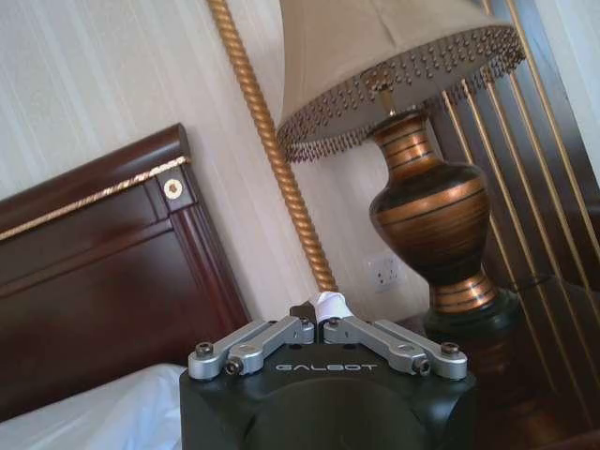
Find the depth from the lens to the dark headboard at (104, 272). It's roughly 88.0 centimeters from the lens.
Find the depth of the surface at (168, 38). It's roughly 93.9 centimeters from the lens.
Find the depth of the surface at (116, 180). It's roughly 84.6 centimeters from the lens.
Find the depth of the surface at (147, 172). It's roughly 84.5 centimeters from the lens.
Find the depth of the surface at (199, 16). It's roughly 93.7 centimeters from the lens.
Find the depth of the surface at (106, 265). It's roughly 87.9 centimeters from the lens.
